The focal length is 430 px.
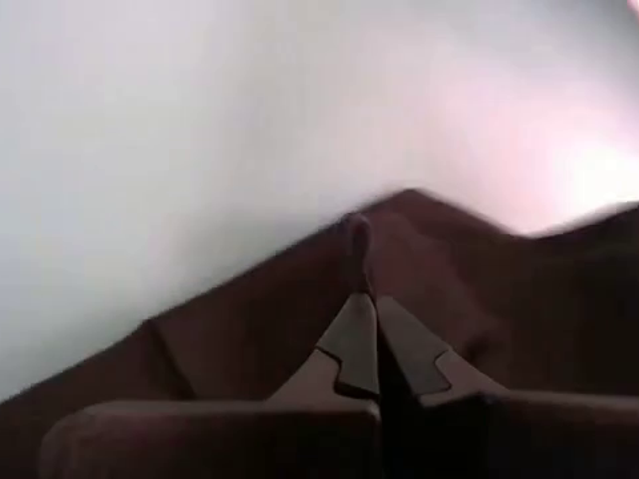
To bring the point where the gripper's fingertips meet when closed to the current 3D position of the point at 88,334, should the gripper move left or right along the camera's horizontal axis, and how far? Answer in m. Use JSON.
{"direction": "left", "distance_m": 0.099}

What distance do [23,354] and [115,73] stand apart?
113 millimetres

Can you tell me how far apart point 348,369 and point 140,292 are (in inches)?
5.09

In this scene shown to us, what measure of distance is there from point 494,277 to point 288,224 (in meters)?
0.120

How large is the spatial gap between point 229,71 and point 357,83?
3.16 inches

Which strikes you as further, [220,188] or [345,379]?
[220,188]

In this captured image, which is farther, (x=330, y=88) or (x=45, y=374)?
(x=330, y=88)

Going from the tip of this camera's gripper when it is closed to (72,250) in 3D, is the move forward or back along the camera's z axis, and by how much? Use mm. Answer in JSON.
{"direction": "forward", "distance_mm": 53}

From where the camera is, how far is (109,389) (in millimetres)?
154

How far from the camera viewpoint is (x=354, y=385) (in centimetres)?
6.3

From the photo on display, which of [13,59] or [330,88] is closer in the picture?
[13,59]

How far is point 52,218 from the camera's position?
6.29 inches

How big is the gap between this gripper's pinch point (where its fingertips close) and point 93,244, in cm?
11.6

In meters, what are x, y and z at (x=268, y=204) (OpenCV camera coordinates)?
(-0.024, -0.017, 0.209)

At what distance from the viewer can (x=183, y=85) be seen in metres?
0.192

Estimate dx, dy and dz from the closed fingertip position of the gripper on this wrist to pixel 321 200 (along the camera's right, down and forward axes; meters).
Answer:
(-0.011, -0.039, 0.117)

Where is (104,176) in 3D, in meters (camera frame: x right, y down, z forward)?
(-0.085, -0.025, 0.172)

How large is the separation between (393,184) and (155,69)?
0.463 ft

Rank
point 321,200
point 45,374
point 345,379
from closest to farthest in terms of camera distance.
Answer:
point 345,379 → point 45,374 → point 321,200

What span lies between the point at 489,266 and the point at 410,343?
0.183m

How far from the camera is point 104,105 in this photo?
6.86 inches

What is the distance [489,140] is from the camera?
0.314 meters

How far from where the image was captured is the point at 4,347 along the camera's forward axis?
14.7 cm

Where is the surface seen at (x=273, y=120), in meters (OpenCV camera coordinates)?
(-0.023, -0.060, 0.216)

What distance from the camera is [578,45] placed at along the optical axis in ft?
1.331

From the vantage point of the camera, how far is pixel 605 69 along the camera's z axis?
428 mm

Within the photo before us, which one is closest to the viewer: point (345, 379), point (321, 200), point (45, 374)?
point (345, 379)
